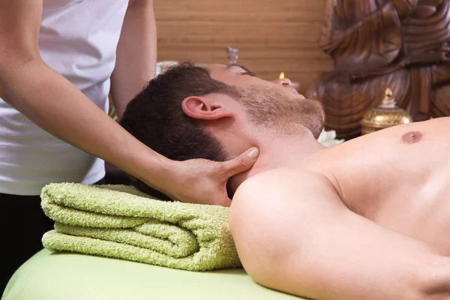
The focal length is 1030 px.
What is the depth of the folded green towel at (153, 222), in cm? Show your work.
Edge pixels: (44, 212), (232, 238)
True size ≈ 18.9 cm
Apparent size = sqrt((232 - 44)^2 + (238 - 212)^2) = 190 px
Distance from the camera = focal length * true size / apparent size = 1030 * 18.9 / 190 = 102.5 cm
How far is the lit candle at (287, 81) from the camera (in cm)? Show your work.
Edge pixels: (279, 75), (298, 89)
True size ≈ 5.0 cm
Apparent size = sqrt((298 - 279)^2 + (89 - 75)^2) = 24 px
Distance from the camera = focal length * true size / apparent size = 1030 * 5.0 / 24 = 214.6 cm
